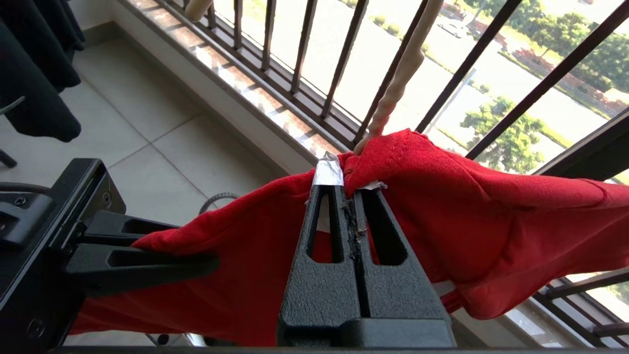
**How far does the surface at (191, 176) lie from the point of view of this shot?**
Close to 1078 millimetres.

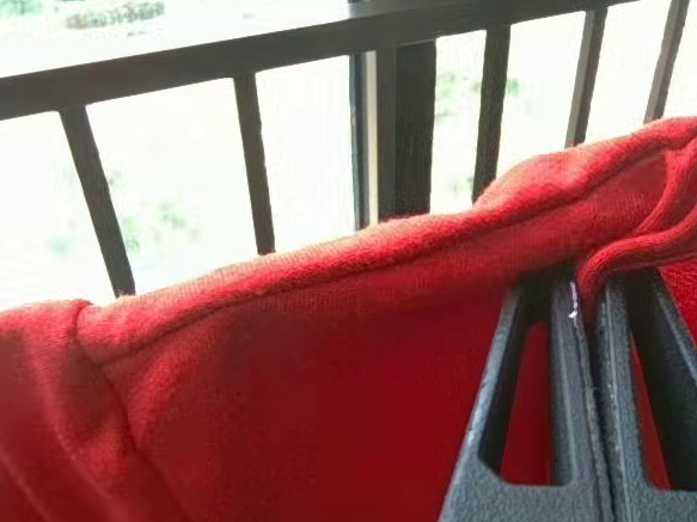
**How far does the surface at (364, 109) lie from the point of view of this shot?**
Close to 787 millimetres.

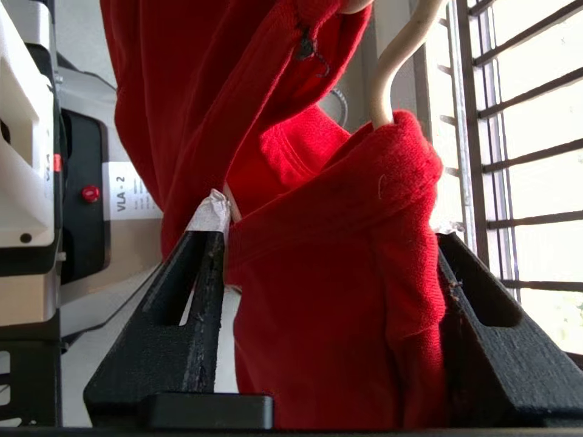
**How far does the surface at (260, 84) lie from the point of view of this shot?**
Close to 121 millimetres.

